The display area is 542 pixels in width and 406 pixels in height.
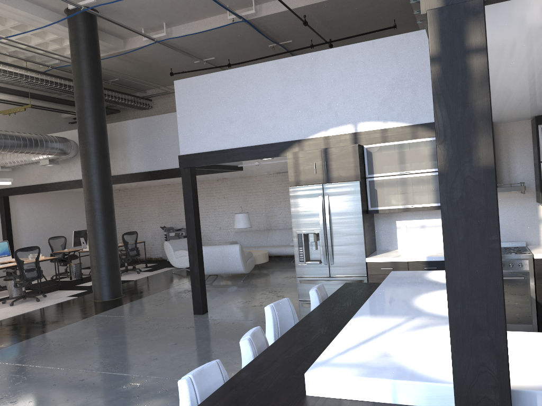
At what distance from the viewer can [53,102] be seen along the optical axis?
1171 centimetres

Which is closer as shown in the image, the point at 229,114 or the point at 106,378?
the point at 106,378

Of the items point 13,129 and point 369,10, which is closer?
point 369,10

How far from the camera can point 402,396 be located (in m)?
1.73

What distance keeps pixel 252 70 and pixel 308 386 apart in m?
5.29

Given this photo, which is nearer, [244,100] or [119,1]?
[244,100]

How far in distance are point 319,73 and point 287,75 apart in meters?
0.45

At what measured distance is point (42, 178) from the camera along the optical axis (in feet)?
35.5

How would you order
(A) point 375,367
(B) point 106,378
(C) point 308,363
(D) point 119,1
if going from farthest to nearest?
1. (D) point 119,1
2. (B) point 106,378
3. (C) point 308,363
4. (A) point 375,367

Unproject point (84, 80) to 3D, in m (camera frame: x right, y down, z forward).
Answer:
(-3.41, -2.38, 8.61)

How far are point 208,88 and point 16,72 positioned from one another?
18.2 feet

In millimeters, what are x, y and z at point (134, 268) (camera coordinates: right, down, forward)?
(-3656, 1553, 12542)

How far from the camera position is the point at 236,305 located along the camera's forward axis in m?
7.43

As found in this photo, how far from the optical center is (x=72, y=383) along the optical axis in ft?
15.1

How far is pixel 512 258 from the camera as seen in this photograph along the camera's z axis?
4744 millimetres

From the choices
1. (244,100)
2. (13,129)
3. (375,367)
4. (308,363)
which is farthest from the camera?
(13,129)

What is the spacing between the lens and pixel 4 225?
11402mm

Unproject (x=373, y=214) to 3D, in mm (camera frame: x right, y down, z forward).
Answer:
(1287, 52, 5896)

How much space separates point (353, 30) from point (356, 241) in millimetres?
6699

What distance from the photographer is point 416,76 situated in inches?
221

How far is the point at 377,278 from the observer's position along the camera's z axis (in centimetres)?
529

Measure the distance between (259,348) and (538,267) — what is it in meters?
3.45

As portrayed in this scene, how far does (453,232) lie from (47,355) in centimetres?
554
